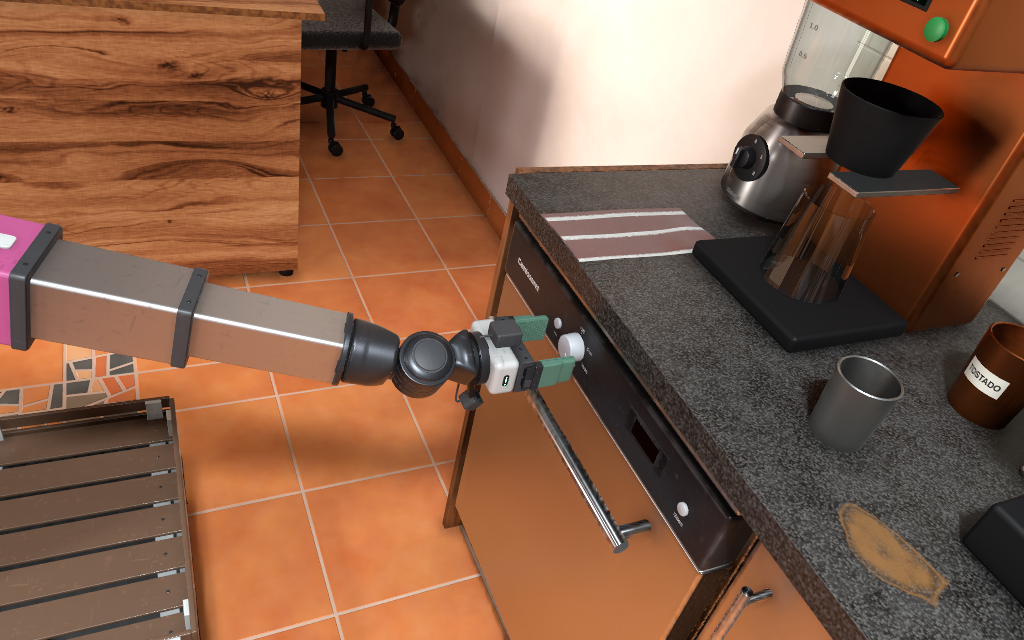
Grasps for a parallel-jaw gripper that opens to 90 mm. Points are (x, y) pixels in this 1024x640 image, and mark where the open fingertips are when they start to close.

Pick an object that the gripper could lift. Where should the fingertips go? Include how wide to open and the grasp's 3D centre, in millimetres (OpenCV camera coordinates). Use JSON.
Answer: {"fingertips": [[816, 375], [898, 421]], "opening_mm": 89, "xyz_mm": [358, 81, 784]}

